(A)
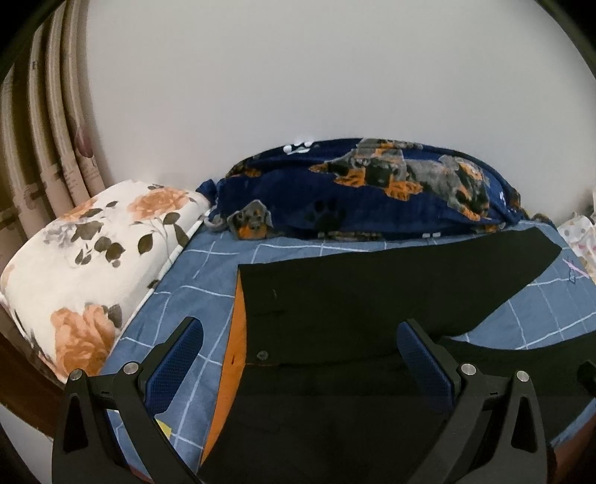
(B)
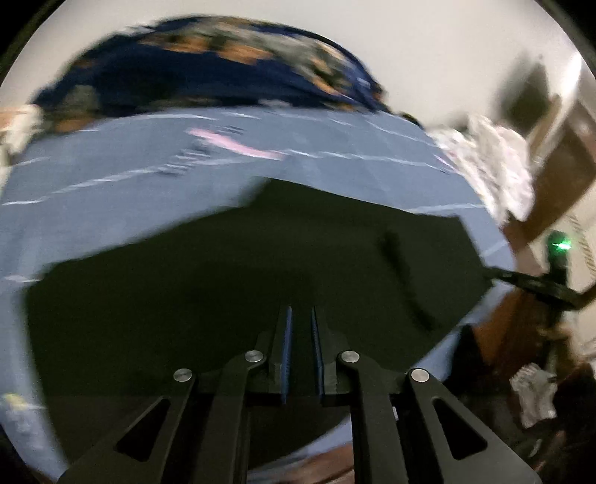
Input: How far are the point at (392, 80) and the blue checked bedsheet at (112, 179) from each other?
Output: 829 millimetres
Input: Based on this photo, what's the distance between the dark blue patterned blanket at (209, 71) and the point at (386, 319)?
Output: 432 millimetres
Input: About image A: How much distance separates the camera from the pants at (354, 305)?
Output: 319 millimetres
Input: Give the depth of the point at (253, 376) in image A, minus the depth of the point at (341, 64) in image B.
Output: -121 millimetres
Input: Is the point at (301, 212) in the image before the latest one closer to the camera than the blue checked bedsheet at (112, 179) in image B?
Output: No
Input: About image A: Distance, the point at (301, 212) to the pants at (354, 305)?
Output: 215 millimetres
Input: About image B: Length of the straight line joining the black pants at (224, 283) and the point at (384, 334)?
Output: 149 millimetres
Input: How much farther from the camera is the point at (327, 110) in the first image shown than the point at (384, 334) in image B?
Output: 282 millimetres
